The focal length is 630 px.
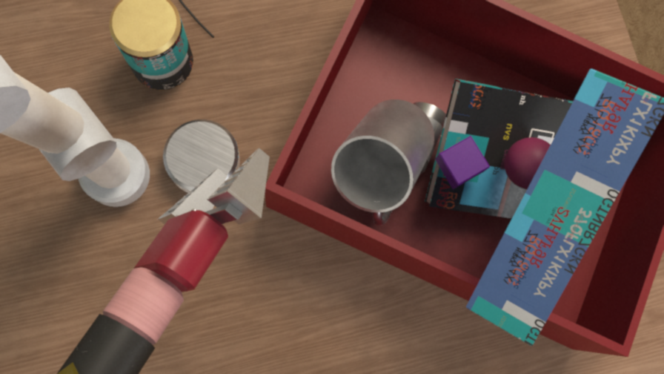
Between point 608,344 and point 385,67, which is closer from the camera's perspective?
point 608,344

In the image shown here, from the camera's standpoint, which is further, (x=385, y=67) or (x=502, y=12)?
(x=385, y=67)

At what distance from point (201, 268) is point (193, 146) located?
1.021 feet

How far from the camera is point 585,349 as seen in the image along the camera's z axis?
699 mm

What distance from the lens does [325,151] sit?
759 millimetres

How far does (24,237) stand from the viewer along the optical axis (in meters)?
0.712

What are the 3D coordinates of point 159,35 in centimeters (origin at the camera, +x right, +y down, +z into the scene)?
(-18.0, -15.9, 65.7)

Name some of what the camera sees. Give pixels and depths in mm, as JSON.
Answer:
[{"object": "can", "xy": [152, 41], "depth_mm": 655}, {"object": "box", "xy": [565, 203], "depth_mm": 501}, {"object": "cube", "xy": [462, 162], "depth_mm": 651}]

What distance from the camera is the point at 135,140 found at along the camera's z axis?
29.30 inches

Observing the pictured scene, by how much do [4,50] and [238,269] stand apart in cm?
38.6

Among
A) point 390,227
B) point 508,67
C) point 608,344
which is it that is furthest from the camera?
point 508,67

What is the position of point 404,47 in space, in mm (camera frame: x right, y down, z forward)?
(91, -177, 794)

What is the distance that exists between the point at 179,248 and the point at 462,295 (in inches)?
15.87

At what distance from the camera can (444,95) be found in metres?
0.786

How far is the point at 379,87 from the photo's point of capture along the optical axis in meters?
0.780

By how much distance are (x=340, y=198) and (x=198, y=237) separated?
0.338 metres

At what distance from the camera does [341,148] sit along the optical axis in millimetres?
616

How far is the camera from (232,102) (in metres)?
0.764
